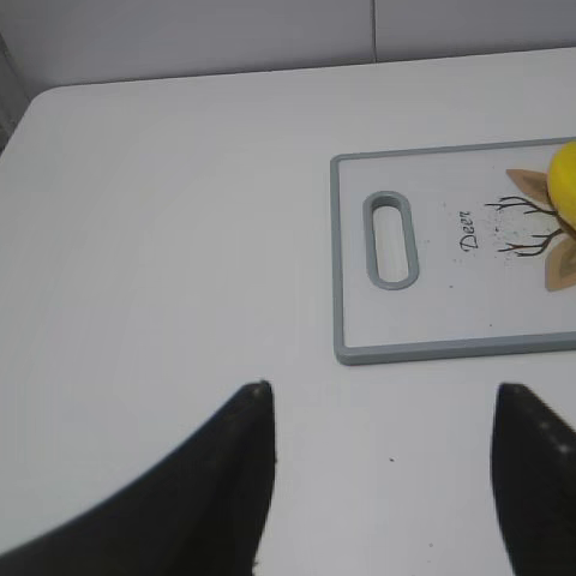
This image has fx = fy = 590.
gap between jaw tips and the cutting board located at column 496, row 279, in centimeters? about 34.3 cm
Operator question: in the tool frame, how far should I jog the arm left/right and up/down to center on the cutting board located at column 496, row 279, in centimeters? 8.9 cm to the right, then 9.1 cm down
